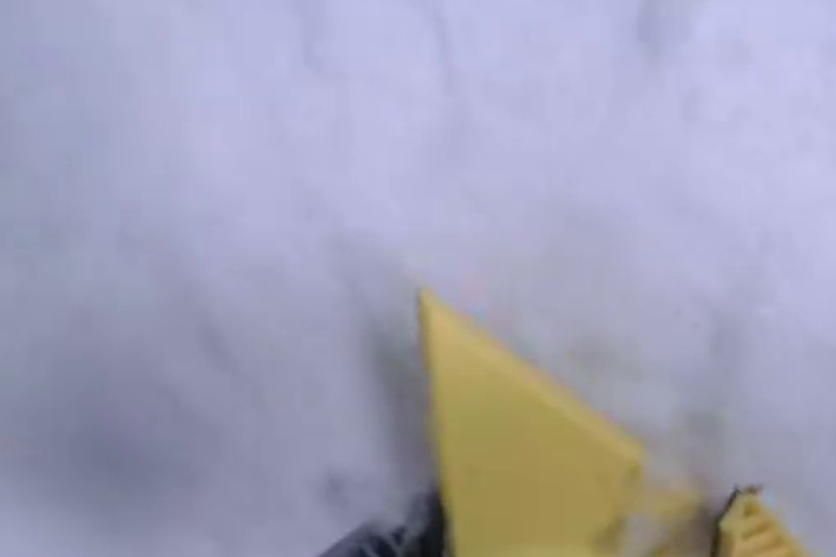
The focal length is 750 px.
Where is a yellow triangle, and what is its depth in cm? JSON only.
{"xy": [539, 475], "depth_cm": 11.5}
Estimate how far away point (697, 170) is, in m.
0.11
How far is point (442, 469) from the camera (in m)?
0.11
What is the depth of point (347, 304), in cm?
11.7
